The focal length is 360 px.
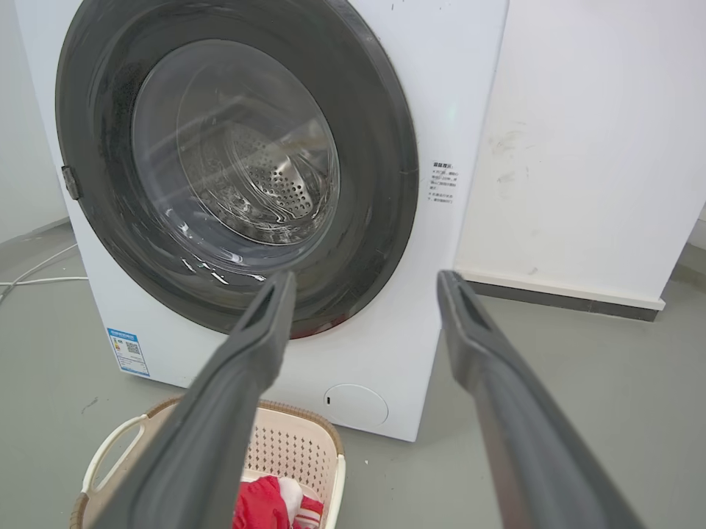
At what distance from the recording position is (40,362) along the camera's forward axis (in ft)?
2.679

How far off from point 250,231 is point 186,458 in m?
0.546

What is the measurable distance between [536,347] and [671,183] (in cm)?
54.9

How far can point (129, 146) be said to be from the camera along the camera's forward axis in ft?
1.677

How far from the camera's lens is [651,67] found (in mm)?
802

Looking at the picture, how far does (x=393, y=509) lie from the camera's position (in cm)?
58.3

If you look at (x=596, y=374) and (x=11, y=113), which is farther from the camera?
(x=11, y=113)

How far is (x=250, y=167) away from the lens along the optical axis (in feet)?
1.772

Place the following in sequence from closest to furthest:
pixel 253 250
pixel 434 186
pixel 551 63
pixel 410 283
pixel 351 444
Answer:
pixel 434 186, pixel 410 283, pixel 253 250, pixel 351 444, pixel 551 63

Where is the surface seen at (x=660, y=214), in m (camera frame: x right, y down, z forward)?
(0.823, -0.135, 0.935)

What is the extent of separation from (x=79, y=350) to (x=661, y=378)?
4.627ft

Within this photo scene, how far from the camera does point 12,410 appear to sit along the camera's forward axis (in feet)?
2.309

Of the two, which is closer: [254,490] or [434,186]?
[434,186]

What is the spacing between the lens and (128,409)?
2.354ft

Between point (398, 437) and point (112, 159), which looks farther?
point (398, 437)

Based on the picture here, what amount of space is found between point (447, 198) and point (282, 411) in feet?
1.313

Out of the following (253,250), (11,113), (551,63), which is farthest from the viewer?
(11,113)

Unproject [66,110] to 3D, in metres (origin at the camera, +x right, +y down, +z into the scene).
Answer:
(-0.376, -0.202, 0.469)

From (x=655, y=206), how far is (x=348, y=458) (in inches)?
39.12

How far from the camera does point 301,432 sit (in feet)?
1.854

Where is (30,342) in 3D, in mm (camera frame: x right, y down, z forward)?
(-786, 191, 874)

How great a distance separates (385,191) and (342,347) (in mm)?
282

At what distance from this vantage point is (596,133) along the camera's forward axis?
0.887 meters
